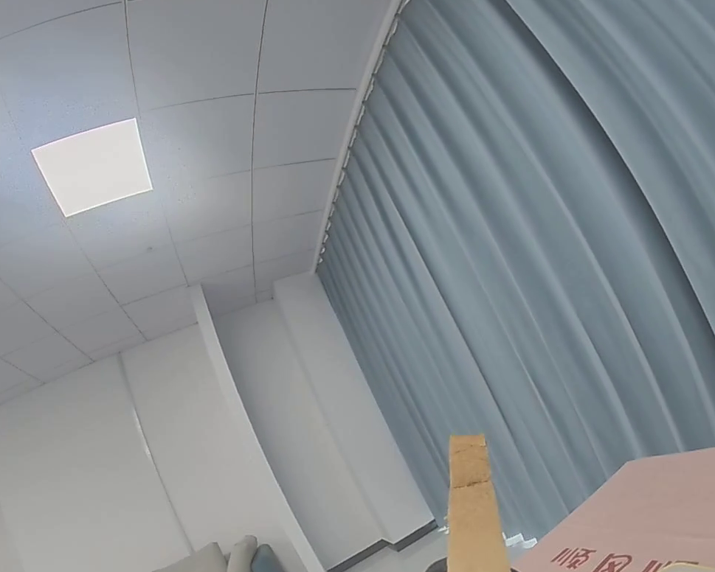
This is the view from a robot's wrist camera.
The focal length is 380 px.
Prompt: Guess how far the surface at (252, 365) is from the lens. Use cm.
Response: 390.9 cm

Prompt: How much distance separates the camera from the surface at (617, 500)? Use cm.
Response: 45.5 cm

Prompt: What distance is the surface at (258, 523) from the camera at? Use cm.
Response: 312.3 cm

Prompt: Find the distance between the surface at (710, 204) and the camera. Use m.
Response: 0.719 m

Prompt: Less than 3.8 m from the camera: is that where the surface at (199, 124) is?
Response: yep

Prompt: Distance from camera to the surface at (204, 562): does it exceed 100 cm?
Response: yep

